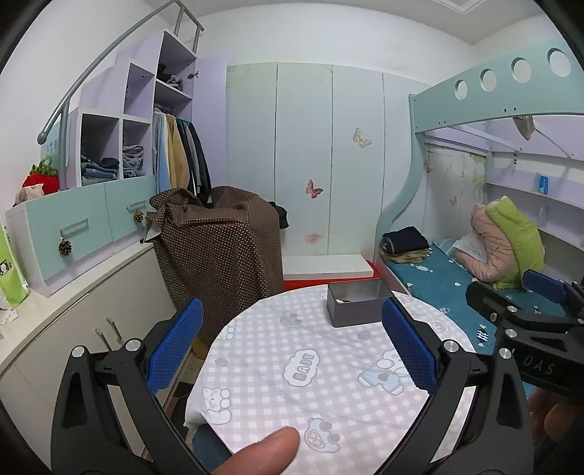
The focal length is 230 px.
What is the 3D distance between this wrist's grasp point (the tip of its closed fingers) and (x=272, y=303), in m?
0.468

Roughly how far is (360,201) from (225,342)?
4.622 feet

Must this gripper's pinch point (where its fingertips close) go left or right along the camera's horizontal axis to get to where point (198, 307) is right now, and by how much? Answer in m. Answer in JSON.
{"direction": "left", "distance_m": 0.049}

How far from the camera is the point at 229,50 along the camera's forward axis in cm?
123.2

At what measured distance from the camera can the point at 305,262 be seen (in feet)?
5.202

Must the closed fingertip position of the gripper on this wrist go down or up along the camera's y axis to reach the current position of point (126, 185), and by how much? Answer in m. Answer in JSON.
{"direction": "up", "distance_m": 0.248}

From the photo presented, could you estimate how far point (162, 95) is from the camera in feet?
3.413

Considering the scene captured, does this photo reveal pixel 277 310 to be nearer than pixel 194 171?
Yes

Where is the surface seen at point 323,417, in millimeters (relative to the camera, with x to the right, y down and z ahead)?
(46, 276, 254)

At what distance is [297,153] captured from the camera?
4.902ft

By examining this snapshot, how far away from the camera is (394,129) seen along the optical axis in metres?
1.418

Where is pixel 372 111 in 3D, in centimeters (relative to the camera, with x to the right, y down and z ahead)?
(58.7, -90.2, 138.7)

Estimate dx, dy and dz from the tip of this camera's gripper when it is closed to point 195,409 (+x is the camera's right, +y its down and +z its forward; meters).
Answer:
(-0.157, 0.247, 0.124)

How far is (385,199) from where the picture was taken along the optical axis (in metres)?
1.574

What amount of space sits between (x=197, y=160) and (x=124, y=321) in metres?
1.023

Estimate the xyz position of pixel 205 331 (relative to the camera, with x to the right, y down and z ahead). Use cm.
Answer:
(-45.0, 49.7, 102.1)

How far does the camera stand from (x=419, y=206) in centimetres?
157.4

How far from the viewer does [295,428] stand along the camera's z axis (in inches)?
9.35

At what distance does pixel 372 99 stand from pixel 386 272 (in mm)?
1263

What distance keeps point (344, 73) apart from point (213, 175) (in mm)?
1222

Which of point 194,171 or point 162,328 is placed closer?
point 162,328

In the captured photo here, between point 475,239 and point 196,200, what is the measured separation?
1854 mm

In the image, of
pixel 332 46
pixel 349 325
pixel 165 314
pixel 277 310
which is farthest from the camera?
pixel 332 46

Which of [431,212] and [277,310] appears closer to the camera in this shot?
[277,310]

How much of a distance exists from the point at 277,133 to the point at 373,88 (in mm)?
820

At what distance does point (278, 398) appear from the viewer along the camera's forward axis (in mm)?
294

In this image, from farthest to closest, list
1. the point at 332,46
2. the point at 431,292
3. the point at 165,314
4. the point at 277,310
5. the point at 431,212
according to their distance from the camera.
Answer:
1. the point at 431,212
2. the point at 332,46
3. the point at 431,292
4. the point at 165,314
5. the point at 277,310
